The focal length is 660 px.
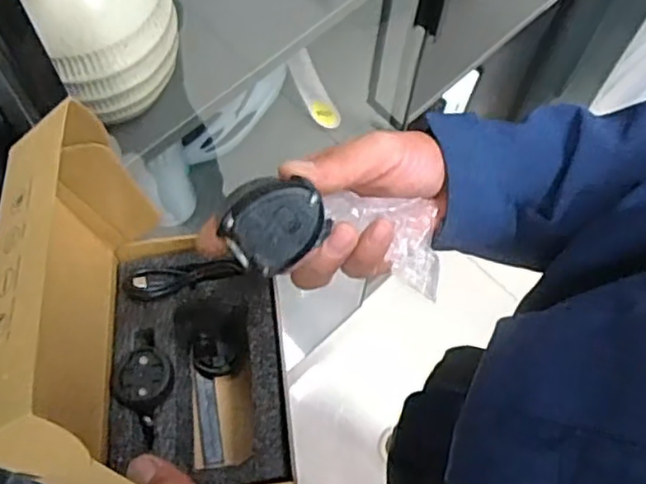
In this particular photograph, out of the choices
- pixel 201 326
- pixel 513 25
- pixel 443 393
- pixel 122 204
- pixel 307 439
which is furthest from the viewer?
pixel 307 439

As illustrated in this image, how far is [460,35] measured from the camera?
3.443 feet

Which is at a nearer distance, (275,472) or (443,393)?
(275,472)

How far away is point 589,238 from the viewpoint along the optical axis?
0.33 metres

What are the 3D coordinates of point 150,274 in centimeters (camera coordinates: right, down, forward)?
(-10.9, 2.1, 41.1)

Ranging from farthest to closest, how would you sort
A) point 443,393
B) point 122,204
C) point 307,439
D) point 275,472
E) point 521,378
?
point 307,439
point 443,393
point 122,204
point 275,472
point 521,378

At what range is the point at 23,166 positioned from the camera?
0.999 ft

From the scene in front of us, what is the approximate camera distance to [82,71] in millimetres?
437

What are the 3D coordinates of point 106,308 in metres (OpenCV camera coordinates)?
(-0.132, 0.041, 0.394)

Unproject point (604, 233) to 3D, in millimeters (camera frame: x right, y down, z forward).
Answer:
(133, -4, 320)

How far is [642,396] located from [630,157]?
0.643 ft

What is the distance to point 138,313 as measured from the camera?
0.40 metres

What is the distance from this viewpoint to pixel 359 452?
1.42m

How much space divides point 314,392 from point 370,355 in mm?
154

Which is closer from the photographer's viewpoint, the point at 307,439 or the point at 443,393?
the point at 443,393

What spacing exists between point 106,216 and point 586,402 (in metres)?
0.27

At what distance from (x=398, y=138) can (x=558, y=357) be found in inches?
5.92

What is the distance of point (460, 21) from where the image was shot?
104.1cm

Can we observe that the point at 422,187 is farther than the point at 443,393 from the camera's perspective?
No

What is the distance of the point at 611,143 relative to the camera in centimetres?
41.8

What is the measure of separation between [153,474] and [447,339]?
129.0 cm

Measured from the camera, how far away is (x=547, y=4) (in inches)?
40.34

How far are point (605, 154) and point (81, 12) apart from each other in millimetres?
340
